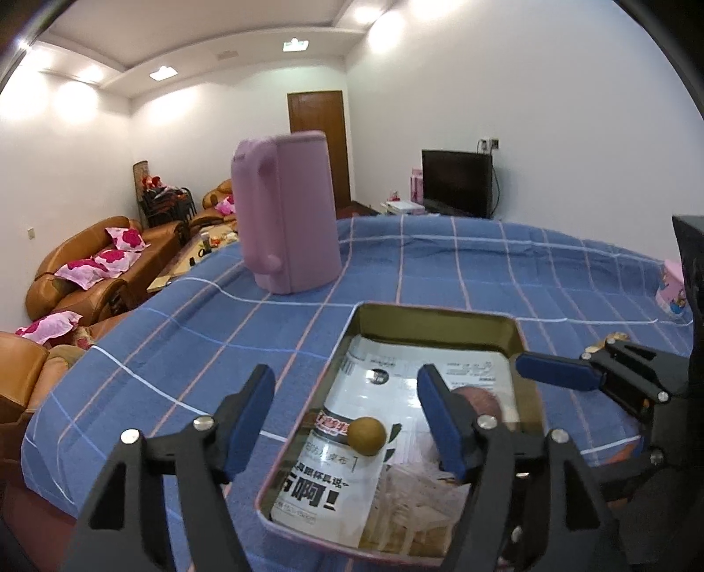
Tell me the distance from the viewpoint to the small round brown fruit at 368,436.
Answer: 152 millimetres
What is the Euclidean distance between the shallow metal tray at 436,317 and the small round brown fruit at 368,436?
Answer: 126 millimetres
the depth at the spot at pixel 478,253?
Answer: 393 millimetres
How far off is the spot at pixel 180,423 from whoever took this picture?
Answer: 179 millimetres
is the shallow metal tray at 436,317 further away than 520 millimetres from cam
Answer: nope
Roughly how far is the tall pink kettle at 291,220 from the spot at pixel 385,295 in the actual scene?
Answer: 154 millimetres
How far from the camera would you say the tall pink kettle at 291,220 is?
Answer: 324 millimetres
